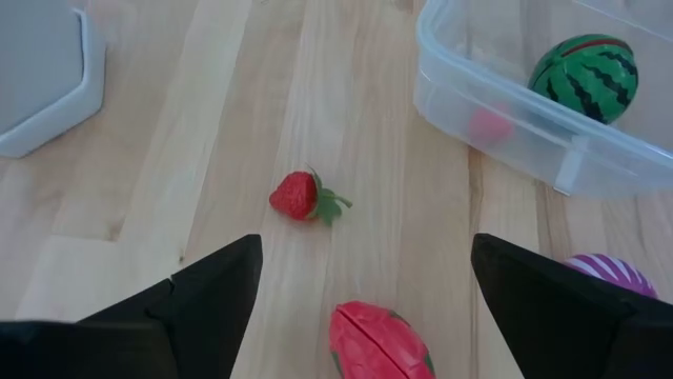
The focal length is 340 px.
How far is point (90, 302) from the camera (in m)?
0.213
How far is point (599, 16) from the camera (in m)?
0.306
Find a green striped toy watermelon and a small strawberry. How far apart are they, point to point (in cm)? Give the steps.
Green striped toy watermelon: at (585, 74), depth ≈ 21.2 cm
Small strawberry: at (300, 199), depth ≈ 21.6 cm
Offset across the image ≈ 19.6 cm
Depth offset = 21.6 − 21.2 = 0.4 cm
Distance = √(offset across the image² + depth offset²) = √(19.6² + 0.4²) = 19.6 cm
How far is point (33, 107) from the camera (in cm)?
22.5
